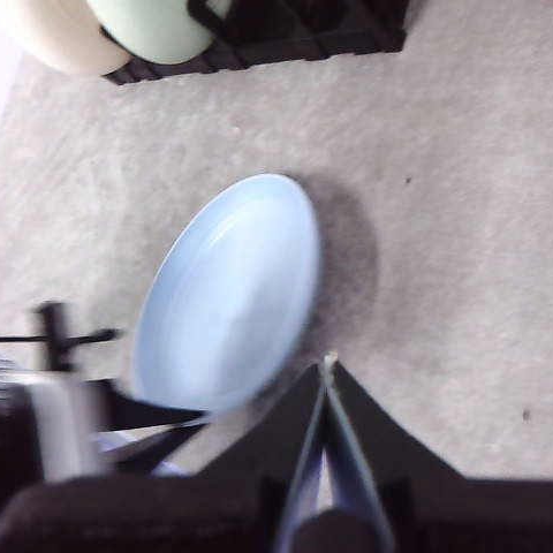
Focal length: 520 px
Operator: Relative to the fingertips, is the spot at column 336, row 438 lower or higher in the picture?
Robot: lower
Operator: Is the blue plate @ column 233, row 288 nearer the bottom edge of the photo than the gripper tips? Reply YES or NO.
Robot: NO
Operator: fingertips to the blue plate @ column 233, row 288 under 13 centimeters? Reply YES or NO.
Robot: NO
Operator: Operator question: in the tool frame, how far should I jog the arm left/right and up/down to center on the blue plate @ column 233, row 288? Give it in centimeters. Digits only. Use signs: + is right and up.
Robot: (-7.9, -9.5)
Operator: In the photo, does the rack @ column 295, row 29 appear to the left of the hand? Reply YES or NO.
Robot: YES
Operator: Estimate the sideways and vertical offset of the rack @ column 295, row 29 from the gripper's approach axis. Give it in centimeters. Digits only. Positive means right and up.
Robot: (-2.5, 10.5)
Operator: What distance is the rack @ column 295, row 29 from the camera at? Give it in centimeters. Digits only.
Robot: 41.5
